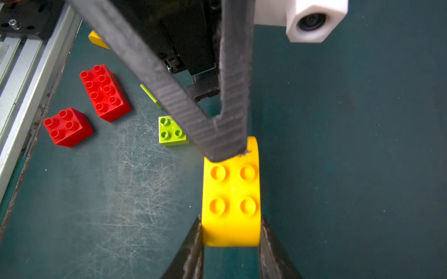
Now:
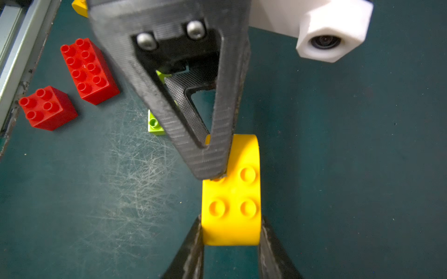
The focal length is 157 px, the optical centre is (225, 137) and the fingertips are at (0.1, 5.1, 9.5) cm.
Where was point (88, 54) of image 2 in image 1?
[104, 77]
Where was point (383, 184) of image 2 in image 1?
[372, 180]
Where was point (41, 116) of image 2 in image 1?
[63, 134]
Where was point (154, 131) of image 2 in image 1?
[164, 142]
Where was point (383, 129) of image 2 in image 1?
[367, 130]
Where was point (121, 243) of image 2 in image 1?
[136, 248]
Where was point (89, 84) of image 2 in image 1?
[105, 104]
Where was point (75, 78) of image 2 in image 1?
[93, 99]
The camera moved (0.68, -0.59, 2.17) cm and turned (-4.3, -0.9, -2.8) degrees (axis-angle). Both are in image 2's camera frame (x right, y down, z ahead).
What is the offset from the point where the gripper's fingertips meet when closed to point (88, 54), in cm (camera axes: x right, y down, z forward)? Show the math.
Same point in image 1: (104, 77)
Lens distortion: small
Without the rotation = (104, 77) rotated by (4.3, 0.9, 2.8) degrees = (107, 58)
Shift in x = 107 - 88 = 19 px
Pixels from centre = 107 - 225 = -118 px
Depth = (focal length × move right - pixels from centre × move ahead) / shift = (157 × 0.68 - (-118) × 2.17) / 19 = (106.76 - (-256.06)) / 19 = 362.82 / 19 = 19.1 cm
Right of the camera ≈ -16.8 cm
Down from the camera ≈ -9.5 cm
From the fingertips = (right, down, depth) - fingertips = (-16.8, -9.5, 19.1) - (0.1, 5.1, 9.5) = (-16.9, -14.6, 9.6) cm
Between the fingers? no
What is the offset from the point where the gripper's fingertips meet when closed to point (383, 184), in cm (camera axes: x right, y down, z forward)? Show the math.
Same point in image 1: (372, 180)
Lens distortion: small
Without the rotation = (372, 180) rotated by (4.3, 0.9, 2.8) degrees = (372, 175)
Shift in x = 372 - 383 = -11 px
Pixels from centre = 372 - 225 = 147 px
Depth = (focal length × move right - pixels from centre × move ahead) / shift = (157 × 0.68 - 147 × 2.17) / (-11) = (106.76 - 318.99) / (-11) = -212.23 / (-11) = 19.3 cm
Right of the camera ≈ 19.5 cm
Down from the camera ≈ 5.5 cm
From the fingertips = (right, down, depth) - fingertips = (19.5, 5.5, 19.3) - (0.1, 5.1, 9.5) = (19.4, 0.4, 9.8) cm
Between the fingers? no
